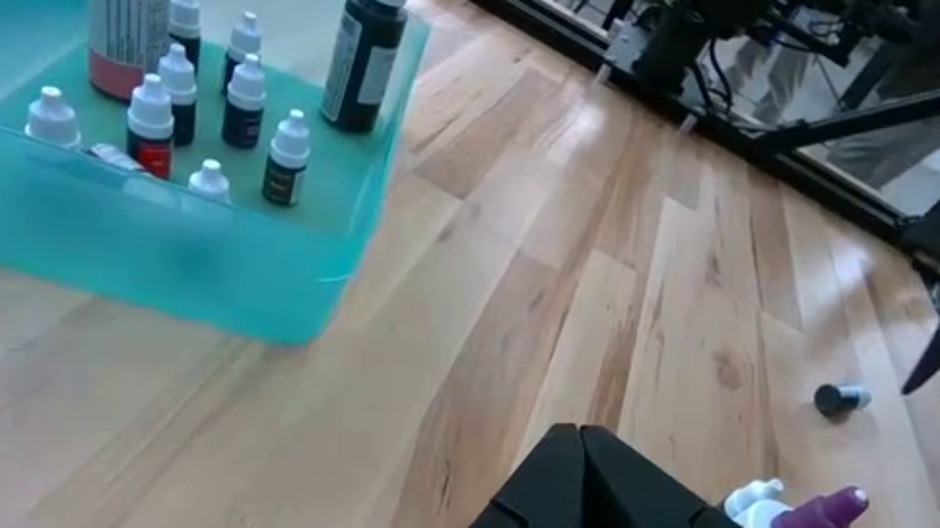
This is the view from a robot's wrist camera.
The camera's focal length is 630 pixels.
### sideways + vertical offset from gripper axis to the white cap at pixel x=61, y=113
left: 19.3 cm, up: 5.9 cm

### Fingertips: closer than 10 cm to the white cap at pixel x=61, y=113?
nope

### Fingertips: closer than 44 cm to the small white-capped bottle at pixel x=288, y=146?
yep

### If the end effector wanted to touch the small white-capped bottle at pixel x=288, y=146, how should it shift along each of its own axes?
left: 12.7 cm, up: 4.5 cm, forward: 22.1 cm

